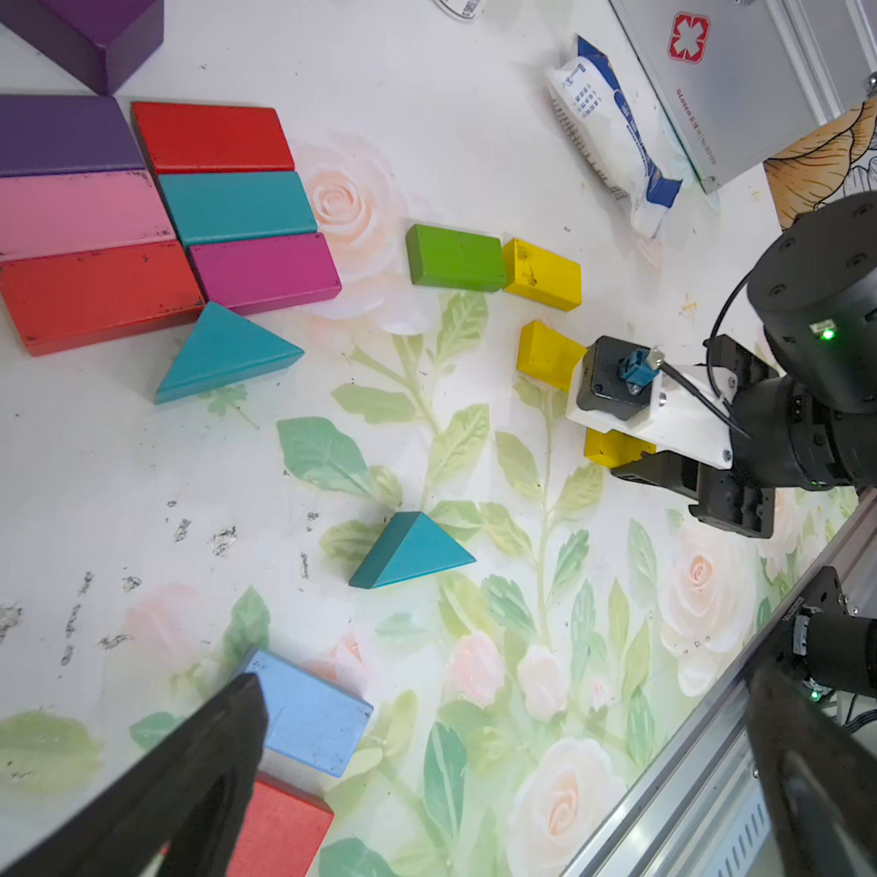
Input: Q: how far are the fingertips from the purple triangle at column 84, row 33, in millimetres? Number only.
Output: 272
Input: Relative to where the hand is now, is the green rectangular block at column 455, row 258 left or right?
Output: left
Input: Relative to the gripper, is the pink rectangle at column 62, row 213 on the left?
Output: Yes.
Input: To point directly at the teal rectangle at column 236, row 205, which way does the arm need to shift in the wrist camera view, upward or downward?
Output: up
Input: Does the red rectangle at column 95, row 297 lie left or right of the jaws?
Output: left
Input: is the purple rectangle at column 28, row 137 more right than the gripper fingers
Output: No.
